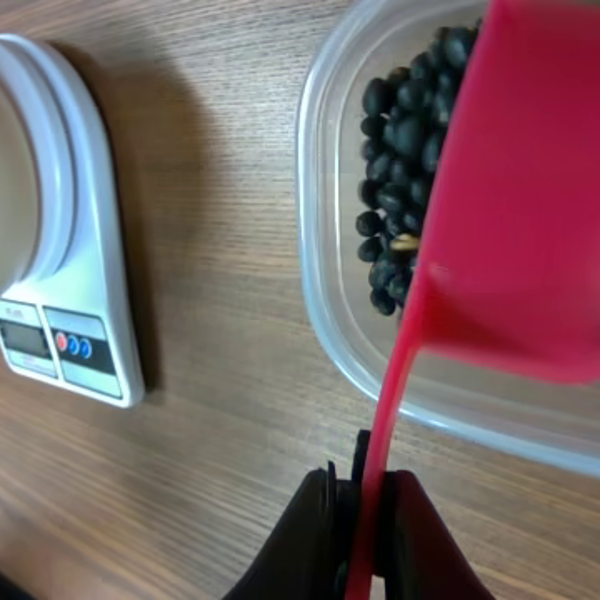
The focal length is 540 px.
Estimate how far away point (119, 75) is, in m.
0.297
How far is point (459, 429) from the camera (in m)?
0.146
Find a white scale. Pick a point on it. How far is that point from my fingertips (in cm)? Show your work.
Where the fingertips would meet: at (361, 497), depth: about 9.5 cm
White scale: at (62, 314), depth: about 33.7 cm
Ahead = object depth - fingertip depth = 33.7 - 9.5 = 24.2 cm
Right of the fingertips: about -18.8 cm
Down from the fingertips: about -2.5 cm
Distance = sqrt(ahead^2 + right^2 + down^2) = sqrt(24.2^2 + (-18.8)^2 + (-2.5)^2) = 30.7 cm
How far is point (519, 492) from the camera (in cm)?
22.1
